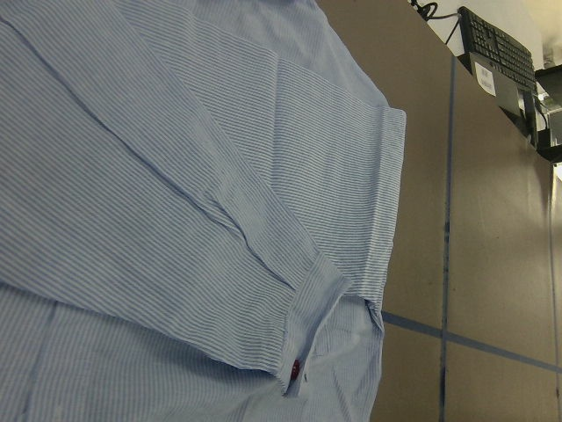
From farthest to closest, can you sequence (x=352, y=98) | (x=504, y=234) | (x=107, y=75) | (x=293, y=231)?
(x=504, y=234) → (x=352, y=98) → (x=293, y=231) → (x=107, y=75)

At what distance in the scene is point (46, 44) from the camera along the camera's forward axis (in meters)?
0.22

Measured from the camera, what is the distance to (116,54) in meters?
0.25

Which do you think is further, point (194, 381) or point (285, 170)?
point (285, 170)

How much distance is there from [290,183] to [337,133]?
0.09 meters

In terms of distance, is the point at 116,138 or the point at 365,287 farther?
the point at 365,287

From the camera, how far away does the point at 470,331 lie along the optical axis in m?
0.52

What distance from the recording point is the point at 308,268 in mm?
327

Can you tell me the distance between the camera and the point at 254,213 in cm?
30.2

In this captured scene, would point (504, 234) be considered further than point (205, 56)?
Yes

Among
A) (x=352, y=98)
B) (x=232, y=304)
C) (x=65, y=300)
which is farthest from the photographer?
(x=352, y=98)

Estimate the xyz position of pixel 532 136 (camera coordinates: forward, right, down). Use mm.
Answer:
(839, 517, -158)

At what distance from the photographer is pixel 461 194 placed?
0.55 metres

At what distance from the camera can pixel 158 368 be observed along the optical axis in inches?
9.45

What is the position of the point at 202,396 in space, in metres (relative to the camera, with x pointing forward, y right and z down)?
(0.252, -0.049, 0.113)

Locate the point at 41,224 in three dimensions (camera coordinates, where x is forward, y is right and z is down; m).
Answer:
(0.208, -0.122, 0.006)

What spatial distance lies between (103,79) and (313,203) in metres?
0.19

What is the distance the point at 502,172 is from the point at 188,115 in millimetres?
576

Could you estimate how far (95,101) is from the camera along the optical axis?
0.775 ft

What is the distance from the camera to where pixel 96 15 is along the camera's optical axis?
0.24 meters

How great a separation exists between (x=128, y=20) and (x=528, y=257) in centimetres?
70.6

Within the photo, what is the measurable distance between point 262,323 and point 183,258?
0.241 ft

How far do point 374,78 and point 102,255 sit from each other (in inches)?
13.57
